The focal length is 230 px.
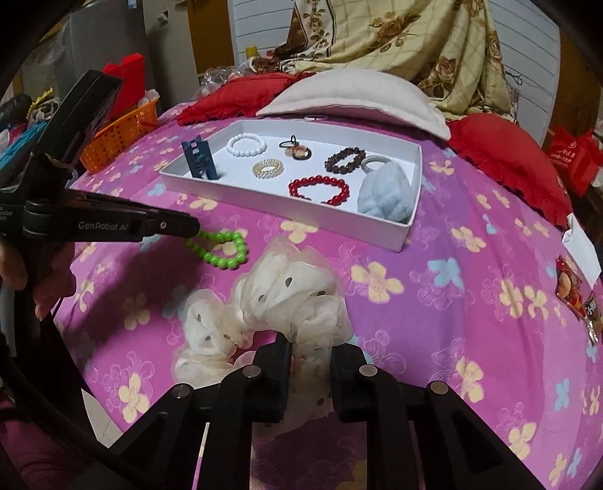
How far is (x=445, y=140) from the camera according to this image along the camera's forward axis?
1.107 ft

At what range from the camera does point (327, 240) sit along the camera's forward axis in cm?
21.7

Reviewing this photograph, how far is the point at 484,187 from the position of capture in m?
0.282

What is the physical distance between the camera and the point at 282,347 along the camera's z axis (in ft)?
0.295

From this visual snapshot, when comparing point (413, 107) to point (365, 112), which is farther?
point (365, 112)

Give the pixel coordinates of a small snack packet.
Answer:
(574,298)

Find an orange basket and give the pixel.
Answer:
(120,130)

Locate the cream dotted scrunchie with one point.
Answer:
[285, 306]

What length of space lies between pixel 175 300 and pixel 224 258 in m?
0.061

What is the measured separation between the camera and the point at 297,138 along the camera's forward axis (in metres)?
0.370

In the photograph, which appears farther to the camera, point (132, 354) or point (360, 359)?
point (132, 354)

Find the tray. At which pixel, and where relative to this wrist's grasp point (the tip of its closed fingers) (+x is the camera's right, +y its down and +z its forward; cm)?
(405, 233), offset (8.6, -6.6, 5.4)

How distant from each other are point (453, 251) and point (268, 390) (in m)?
0.217

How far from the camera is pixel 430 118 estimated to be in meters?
0.341

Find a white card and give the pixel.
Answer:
(582,248)

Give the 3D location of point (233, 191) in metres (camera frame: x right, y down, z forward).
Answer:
(-0.076, -0.083, 0.235)

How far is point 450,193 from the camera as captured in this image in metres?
0.264

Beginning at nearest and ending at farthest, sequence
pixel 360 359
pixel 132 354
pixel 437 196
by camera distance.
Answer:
pixel 360 359 → pixel 132 354 → pixel 437 196

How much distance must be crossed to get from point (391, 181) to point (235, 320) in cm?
17.4

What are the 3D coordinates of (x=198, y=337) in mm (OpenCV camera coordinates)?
(-56, 37, 111)

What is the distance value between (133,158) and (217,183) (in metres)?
0.443

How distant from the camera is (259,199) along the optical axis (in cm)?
22.9
